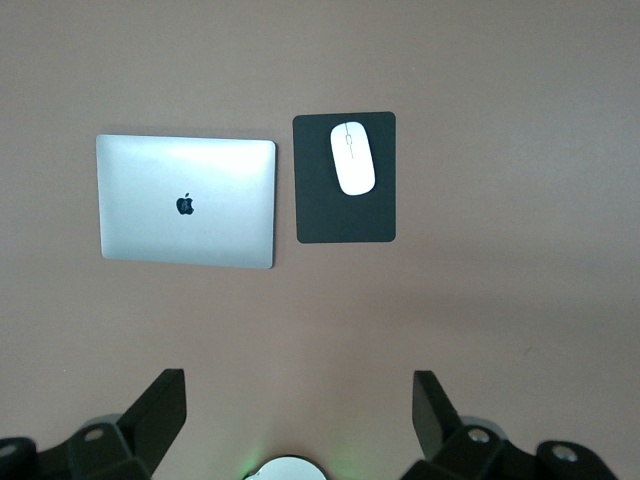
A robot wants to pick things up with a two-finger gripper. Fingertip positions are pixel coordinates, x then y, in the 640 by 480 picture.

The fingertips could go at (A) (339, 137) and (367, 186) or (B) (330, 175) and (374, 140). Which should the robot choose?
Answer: B

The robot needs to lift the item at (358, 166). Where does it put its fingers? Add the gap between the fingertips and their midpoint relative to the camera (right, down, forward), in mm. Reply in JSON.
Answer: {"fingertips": [[329, 165], [376, 154]], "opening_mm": 77, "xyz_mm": [48, -136, 622]}

